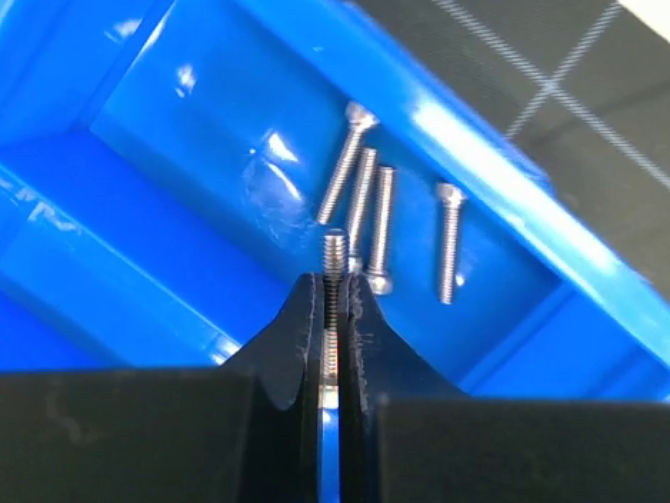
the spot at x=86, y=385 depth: 35 millimeters
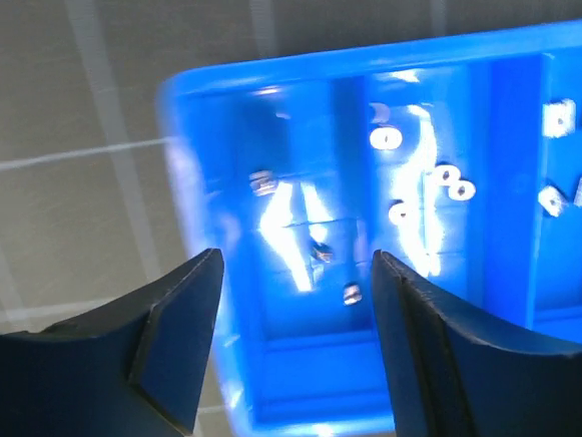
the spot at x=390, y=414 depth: 221 millimeters
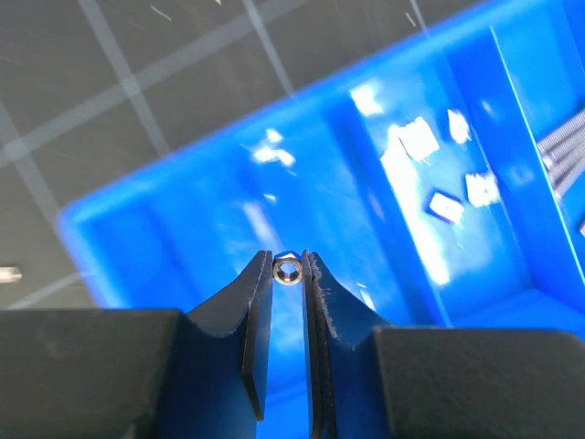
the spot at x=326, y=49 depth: 254 millimeters
